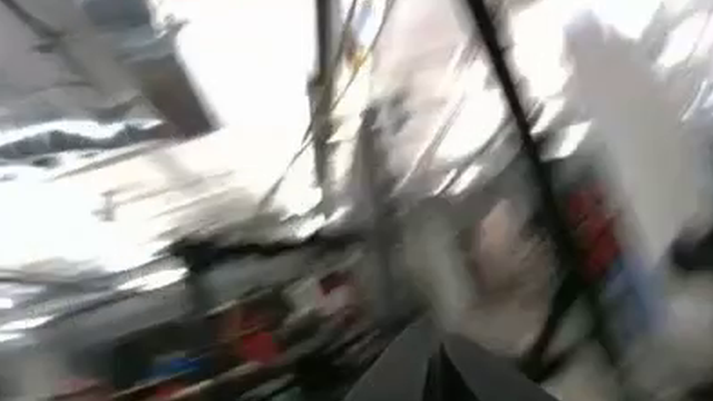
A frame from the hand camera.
> Along the viewing direction, how far away is the surface at column 19, row 68, in feet? Return JSON.
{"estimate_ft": 11.2}
> Which is nearer to the camera, would you say: the surface at column 229, row 193 or the surface at column 577, row 271? Return JSON.
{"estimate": "surface at column 577, row 271"}
> The surface at column 68, row 39 is how far from the camera, in feet? Return JSON.
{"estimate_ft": 10.9}
> Which is further off, the surface at column 514, row 113 or the surface at column 107, row 2? Return JSON.
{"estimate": "surface at column 107, row 2"}
> In three-dimensional space, how far apart are the surface at column 107, row 2 and the surface at column 229, row 193, in feet? Return JSON.
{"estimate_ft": 6.4}
> Is the surface at column 494, row 389 out past 0.5ft from the camera? Return JSON.
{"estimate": false}
